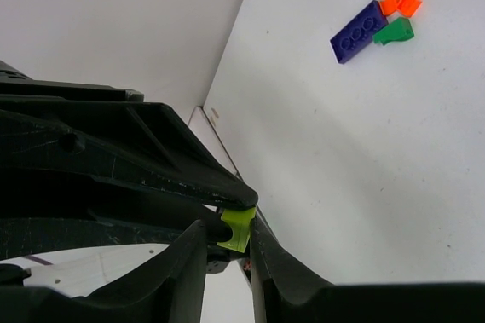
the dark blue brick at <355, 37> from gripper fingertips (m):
0.30
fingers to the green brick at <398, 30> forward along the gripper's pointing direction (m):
0.23
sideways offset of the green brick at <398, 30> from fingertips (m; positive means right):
0.16
